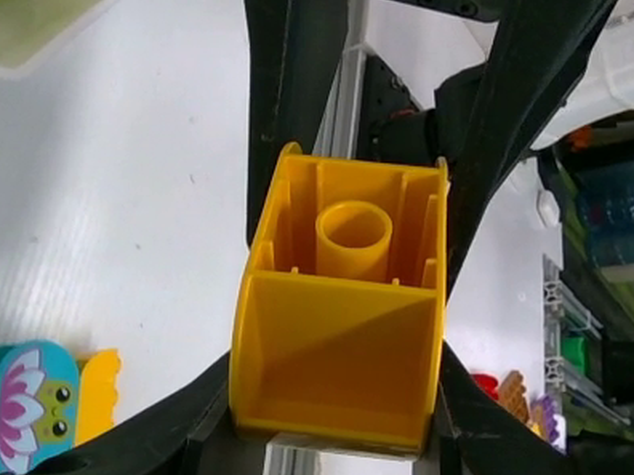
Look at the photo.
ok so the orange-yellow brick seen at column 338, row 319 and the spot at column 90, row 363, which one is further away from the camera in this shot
spot at column 90, row 363
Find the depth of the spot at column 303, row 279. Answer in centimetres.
9.9
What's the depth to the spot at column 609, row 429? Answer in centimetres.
106.9
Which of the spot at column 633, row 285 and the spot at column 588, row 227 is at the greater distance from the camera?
spot at column 633, row 285
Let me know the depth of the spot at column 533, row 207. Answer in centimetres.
95.1
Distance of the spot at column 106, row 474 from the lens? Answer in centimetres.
7.0
